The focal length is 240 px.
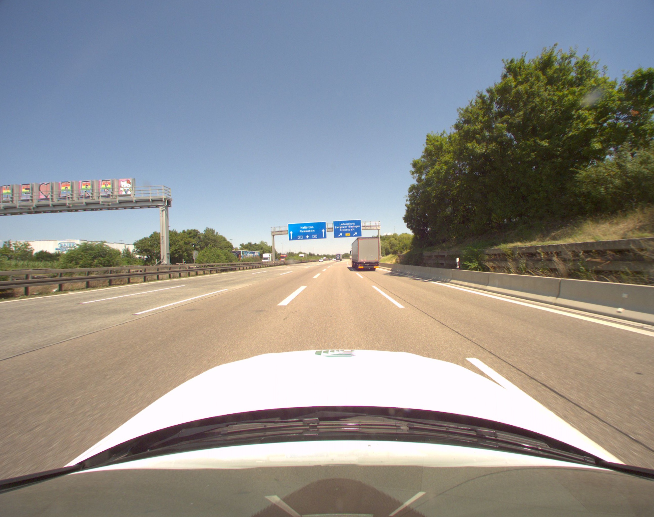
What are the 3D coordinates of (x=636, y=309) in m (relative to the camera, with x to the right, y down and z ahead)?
(6.99, 1.19, 5.61)

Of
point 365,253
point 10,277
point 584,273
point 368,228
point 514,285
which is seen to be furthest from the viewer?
point 368,228

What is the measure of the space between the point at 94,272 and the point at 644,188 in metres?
26.4

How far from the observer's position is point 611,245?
23.8 feet

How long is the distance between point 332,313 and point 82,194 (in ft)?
90.6

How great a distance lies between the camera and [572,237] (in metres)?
9.23

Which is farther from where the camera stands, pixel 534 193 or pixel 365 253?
pixel 365 253

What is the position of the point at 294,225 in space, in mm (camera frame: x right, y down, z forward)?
(-8672, -7312, 57149)

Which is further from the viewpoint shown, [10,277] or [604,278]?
[10,277]

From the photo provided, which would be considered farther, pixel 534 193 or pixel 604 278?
pixel 534 193

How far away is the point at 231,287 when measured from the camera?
14.0 m

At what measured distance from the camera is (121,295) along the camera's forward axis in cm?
1118

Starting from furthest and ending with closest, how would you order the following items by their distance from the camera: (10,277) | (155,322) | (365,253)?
1. (365,253)
2. (10,277)
3. (155,322)

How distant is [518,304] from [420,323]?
4.39 m

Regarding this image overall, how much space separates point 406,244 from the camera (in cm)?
3825

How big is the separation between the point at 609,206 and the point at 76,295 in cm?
2229

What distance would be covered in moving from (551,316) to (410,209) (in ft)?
70.0

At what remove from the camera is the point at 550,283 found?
7918mm

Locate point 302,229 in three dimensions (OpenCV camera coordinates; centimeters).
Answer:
(-676, -638, 5702)

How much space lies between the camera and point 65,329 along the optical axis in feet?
18.2

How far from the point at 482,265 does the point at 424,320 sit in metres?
9.61

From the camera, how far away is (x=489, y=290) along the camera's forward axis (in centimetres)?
1084

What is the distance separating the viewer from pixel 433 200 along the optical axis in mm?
22868
